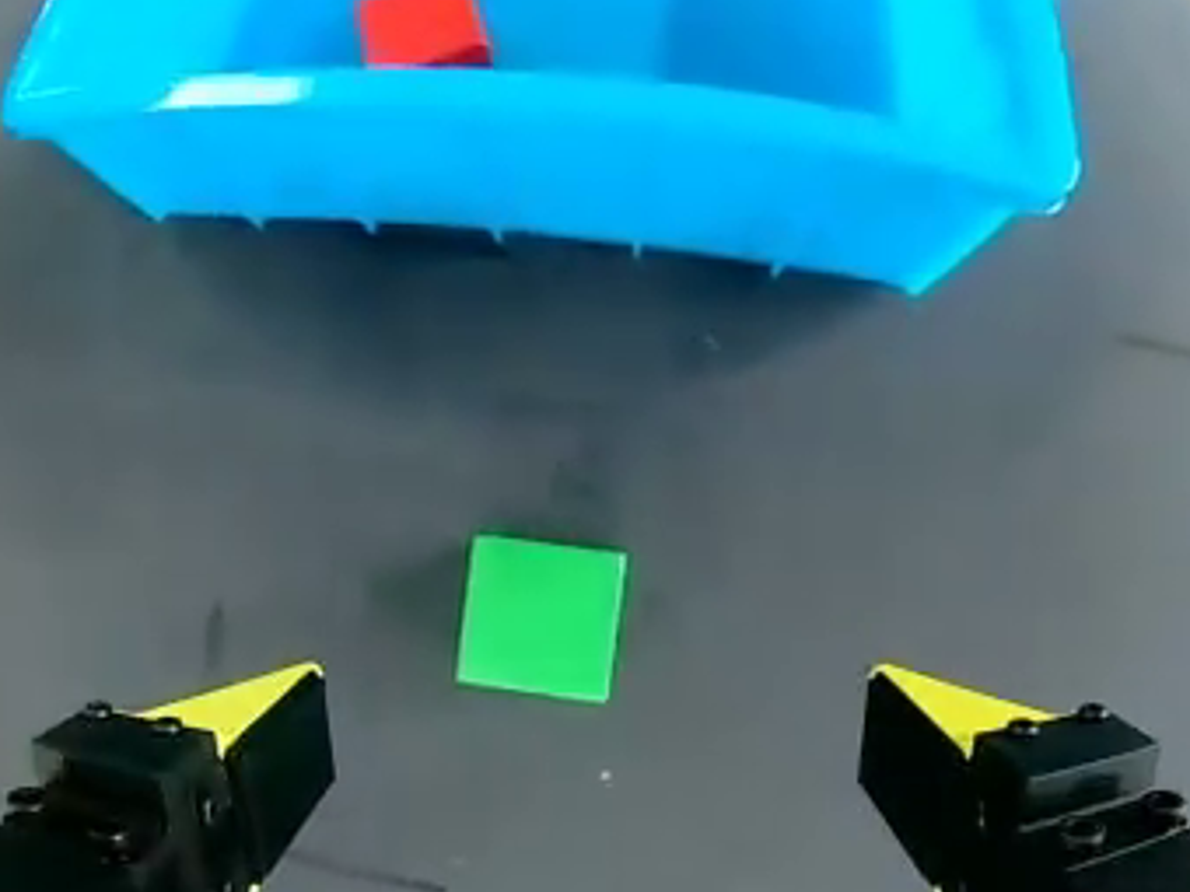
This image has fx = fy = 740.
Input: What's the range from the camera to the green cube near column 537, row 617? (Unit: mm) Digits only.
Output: 139
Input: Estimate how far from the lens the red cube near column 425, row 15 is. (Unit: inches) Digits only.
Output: 6.2
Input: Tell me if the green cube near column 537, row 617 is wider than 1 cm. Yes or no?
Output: Yes.
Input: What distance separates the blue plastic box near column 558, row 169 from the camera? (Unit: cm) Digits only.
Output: 14.0
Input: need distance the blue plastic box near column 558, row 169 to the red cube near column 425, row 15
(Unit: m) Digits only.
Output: 0.065
